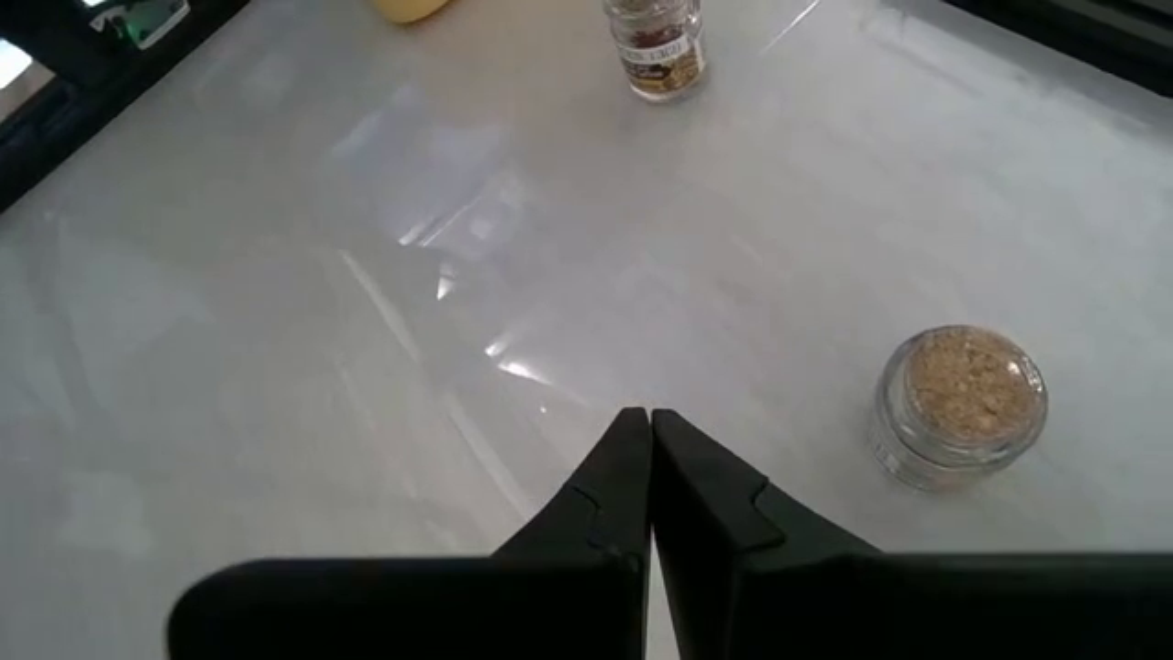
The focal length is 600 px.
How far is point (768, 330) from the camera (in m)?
0.24
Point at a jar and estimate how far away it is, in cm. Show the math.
Pixel: (959, 418)
Edge pixels: (918, 334), (988, 474)
Apparent size = sqrt((988 - 918)**2 + (474 - 334)**2) = 157 px
True size ~ 4.0 cm
Distance from the camera = focal length * true size / apparent size = 600 * 4.0 / 157 = 15.3 cm
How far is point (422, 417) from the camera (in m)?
0.27
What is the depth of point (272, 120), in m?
0.40
